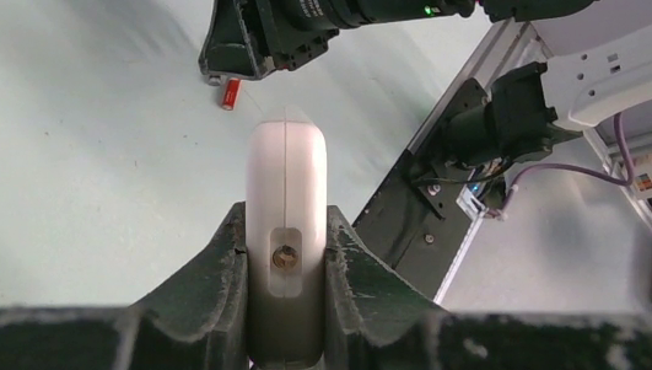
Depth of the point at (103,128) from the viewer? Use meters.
0.394m
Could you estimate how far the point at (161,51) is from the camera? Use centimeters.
43.5cm
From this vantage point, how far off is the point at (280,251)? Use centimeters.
10.3cm
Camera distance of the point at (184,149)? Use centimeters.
43.1cm
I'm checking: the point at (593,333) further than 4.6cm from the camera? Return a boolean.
false
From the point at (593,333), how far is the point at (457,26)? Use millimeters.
720mm
